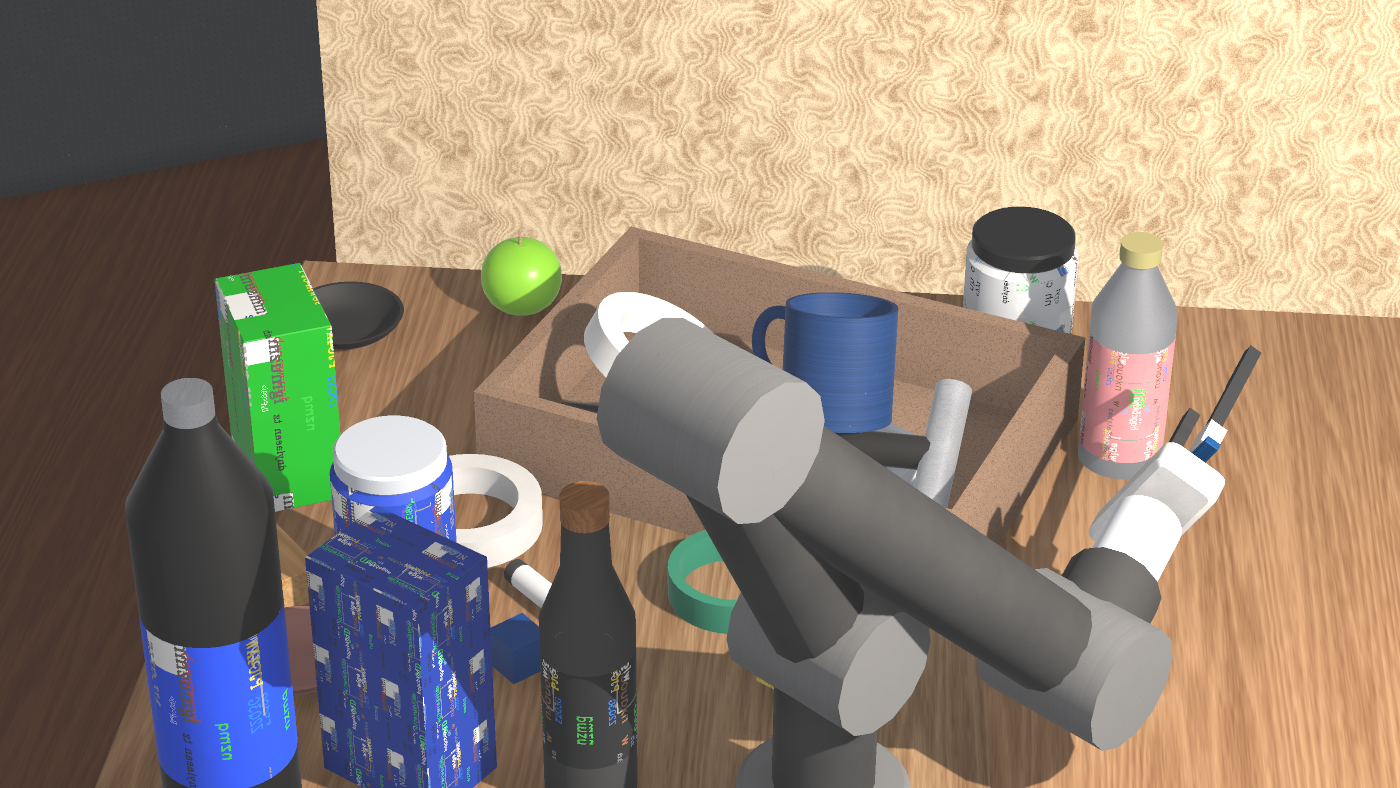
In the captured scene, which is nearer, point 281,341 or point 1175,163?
point 281,341

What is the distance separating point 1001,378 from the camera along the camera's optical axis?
2.195m

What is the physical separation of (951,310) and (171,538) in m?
0.727

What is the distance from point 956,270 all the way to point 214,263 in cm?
187.5

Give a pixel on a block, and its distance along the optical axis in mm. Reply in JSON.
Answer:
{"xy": [516, 648], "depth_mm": 1926}

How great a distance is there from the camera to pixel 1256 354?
6.414 ft

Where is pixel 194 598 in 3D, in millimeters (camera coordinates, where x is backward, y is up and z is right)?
(-1706, -121, -300)

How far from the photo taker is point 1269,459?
7.090 feet

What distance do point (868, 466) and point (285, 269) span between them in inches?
24.87

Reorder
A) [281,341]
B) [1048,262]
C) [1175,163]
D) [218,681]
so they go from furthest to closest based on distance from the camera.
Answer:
[1175,163] → [1048,262] → [281,341] → [218,681]

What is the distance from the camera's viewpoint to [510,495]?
2103 mm

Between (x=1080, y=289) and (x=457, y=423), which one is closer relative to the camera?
(x=457, y=423)

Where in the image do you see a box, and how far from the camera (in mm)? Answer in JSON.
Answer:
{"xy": [402, 656], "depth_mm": 1760}

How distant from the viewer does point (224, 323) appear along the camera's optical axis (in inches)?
81.89

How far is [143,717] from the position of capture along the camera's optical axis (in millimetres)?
1911

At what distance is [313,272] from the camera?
7.798 feet

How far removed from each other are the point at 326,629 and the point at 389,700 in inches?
2.34

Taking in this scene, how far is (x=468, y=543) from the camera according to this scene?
203.2 centimetres

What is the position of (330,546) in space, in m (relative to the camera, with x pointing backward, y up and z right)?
(-1.780, -0.094, -0.229)
